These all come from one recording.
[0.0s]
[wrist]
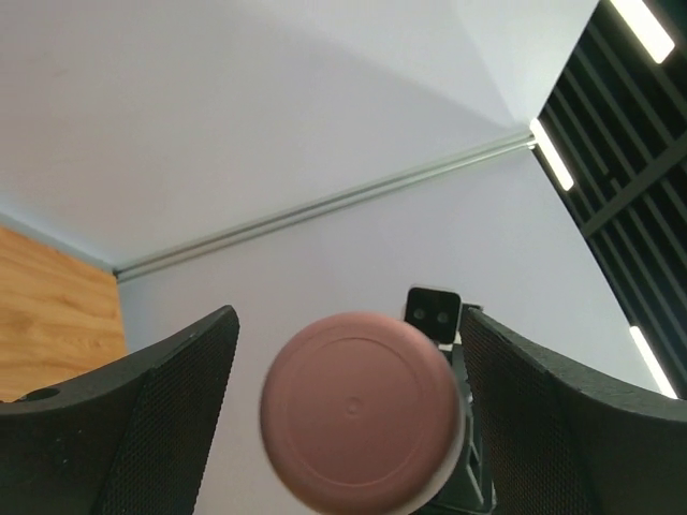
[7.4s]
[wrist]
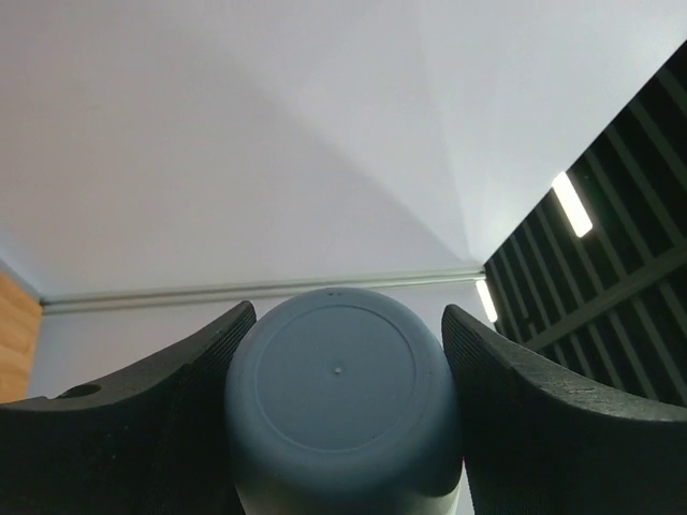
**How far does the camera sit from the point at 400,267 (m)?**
~0.95 m.

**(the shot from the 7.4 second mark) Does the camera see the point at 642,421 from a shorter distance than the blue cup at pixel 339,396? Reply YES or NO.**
YES.

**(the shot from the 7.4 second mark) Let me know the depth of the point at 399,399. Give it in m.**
~0.10 m.

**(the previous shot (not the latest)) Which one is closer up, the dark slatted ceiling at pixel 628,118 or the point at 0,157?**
The point at 0,157.

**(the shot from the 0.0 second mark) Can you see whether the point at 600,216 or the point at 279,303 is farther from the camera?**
The point at 600,216.

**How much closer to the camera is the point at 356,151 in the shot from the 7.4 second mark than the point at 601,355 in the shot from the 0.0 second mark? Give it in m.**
0.18 m.

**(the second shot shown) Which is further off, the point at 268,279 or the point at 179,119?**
The point at 268,279.

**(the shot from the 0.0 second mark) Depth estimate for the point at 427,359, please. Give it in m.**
~0.11 m.

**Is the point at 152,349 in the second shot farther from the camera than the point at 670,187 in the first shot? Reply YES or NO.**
NO.

